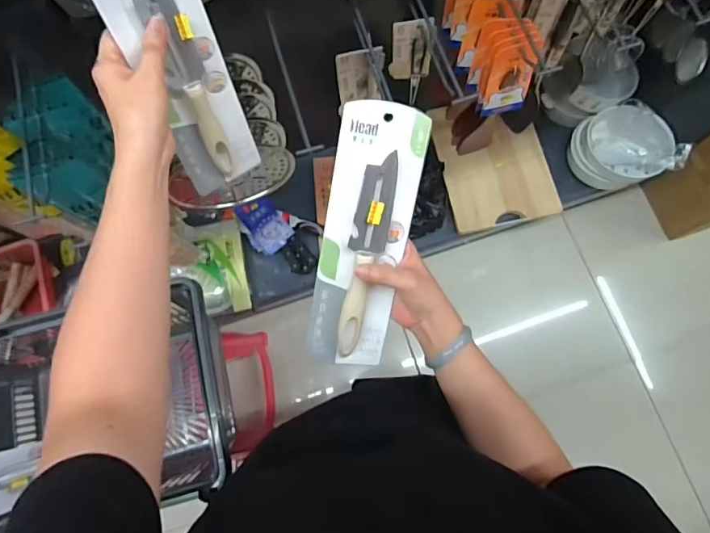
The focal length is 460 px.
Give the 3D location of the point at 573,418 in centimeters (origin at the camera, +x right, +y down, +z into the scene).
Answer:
(86.9, 59.9, 186.6)

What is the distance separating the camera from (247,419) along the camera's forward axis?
1474mm

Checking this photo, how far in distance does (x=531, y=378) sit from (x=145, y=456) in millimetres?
1881

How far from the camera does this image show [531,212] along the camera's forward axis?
1439 millimetres

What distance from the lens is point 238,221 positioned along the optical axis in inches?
55.07

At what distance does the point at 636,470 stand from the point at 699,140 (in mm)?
1150

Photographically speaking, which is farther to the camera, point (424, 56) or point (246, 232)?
point (246, 232)

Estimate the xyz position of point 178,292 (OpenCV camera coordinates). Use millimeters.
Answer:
(-284, 40, 765)

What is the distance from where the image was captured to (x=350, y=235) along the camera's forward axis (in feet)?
1.526

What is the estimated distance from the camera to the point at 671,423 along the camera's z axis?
180.4 cm

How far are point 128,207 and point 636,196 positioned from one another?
5.951ft

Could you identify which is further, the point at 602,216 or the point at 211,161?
the point at 602,216

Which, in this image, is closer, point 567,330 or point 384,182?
point 384,182

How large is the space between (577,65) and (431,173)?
47.3 cm

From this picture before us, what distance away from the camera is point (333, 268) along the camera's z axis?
0.490m

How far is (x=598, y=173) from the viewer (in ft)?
4.626

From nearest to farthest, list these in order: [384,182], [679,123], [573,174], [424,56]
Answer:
[384,182], [424,56], [679,123], [573,174]

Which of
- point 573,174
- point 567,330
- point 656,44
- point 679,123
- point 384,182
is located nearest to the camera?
point 384,182

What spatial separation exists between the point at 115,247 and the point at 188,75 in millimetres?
191

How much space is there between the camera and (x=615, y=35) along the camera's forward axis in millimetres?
1063

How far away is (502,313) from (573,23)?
1.396 metres

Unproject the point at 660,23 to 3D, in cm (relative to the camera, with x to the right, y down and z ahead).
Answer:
(71.4, -56.7, 103.2)

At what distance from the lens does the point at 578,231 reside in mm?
1645
